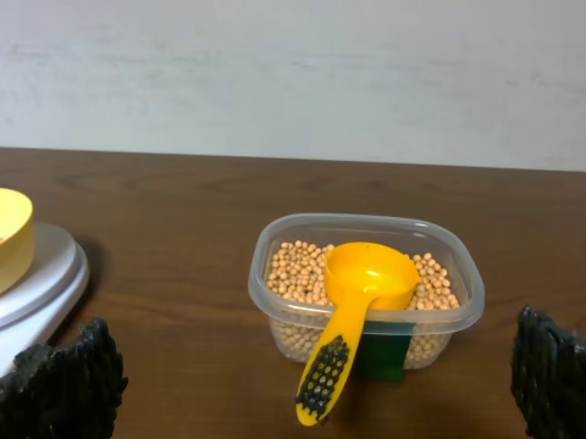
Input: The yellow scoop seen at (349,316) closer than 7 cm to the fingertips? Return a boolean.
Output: false
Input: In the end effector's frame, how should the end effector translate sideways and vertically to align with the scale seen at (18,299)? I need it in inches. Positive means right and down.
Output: [-8.4, 4.1]
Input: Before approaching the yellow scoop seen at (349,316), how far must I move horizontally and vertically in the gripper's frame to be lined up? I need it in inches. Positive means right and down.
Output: [1.0, 3.1]
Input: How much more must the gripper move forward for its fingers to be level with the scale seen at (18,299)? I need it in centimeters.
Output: 16.5
